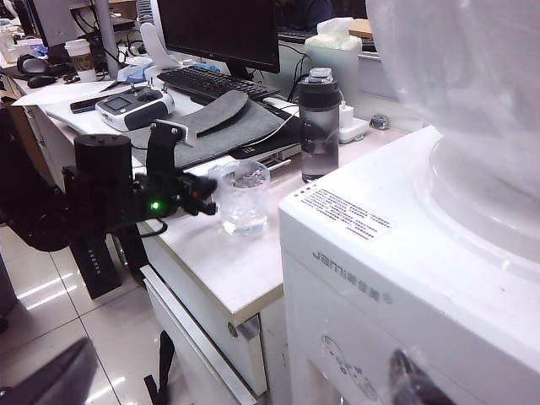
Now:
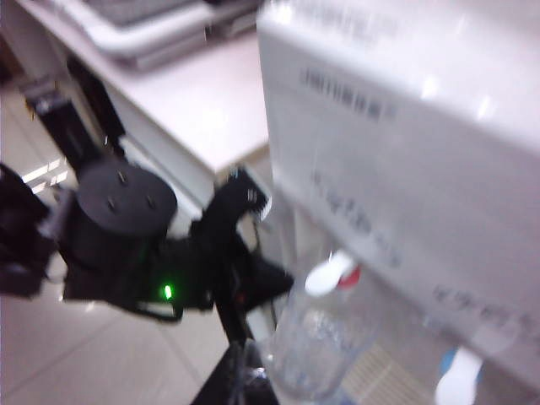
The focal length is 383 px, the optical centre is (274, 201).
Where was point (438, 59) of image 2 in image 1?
[422, 260]
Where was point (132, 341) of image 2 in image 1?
out of view
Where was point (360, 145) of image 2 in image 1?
[364, 319]
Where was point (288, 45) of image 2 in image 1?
[304, 232]
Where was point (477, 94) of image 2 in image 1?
[454, 296]
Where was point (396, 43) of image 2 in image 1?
[389, 242]
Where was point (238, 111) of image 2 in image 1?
[256, 254]
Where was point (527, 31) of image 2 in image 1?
[493, 241]
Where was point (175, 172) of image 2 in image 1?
[191, 304]
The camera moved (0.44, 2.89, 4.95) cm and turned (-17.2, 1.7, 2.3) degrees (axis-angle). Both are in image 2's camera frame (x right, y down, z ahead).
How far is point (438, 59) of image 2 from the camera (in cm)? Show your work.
In image 1: (422, 260)
Lens distortion: small
With the camera's turn undone = (422, 260) rotated by (17.2, -1.7, -2.3) degrees = (409, 138)
Shift in y = 138 - 59 = 79 px
Pixels from centre = 138 - 201 = -63 px
Depth = (focal length · move down - pixels from centre · move ahead) / shift = (383 · 2.89 - (-63) · 4.95) / 79 = (1106.87 - (-311.85)) / 79 = 1418.72 / 79 = 18.0 cm
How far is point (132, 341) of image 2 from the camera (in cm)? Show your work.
In image 1: out of view, so can't triangulate
Depth by eye ≈ 109.3 cm
